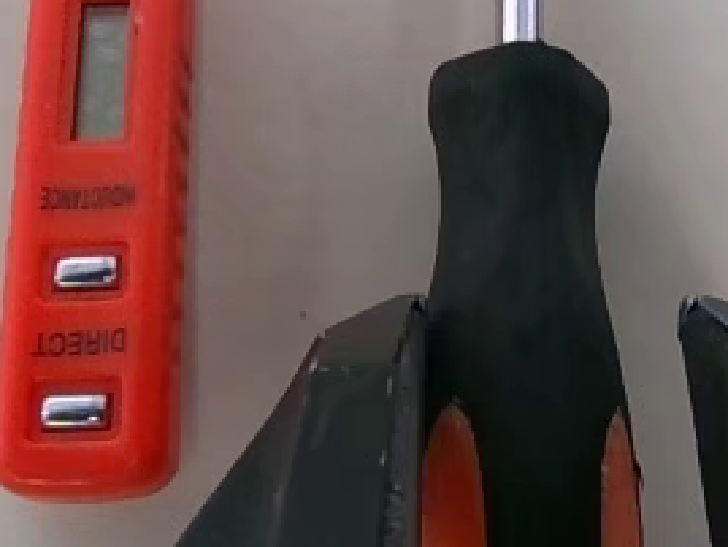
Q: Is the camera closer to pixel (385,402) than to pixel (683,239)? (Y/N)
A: Y
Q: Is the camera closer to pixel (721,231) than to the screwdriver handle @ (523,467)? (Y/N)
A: N
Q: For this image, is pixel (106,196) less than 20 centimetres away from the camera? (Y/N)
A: Y
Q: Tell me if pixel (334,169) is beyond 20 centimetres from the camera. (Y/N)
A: N
